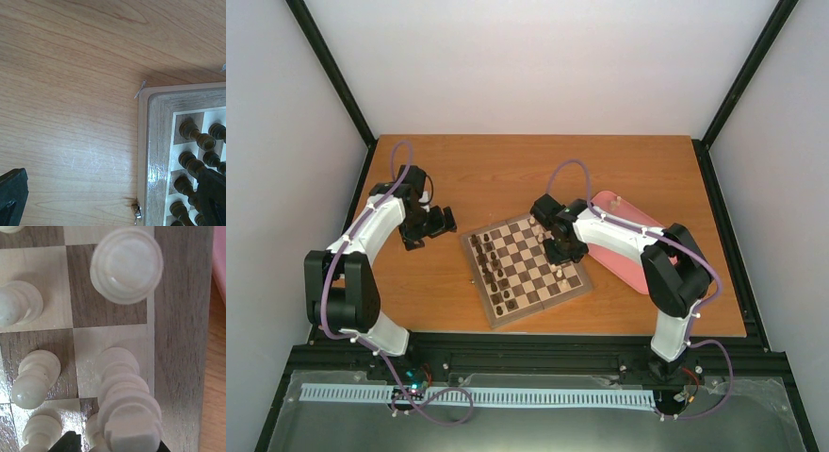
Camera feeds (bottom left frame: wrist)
- finger-to-glossy checked wooden board at [182, 299] gap: 6.3 centimeters.
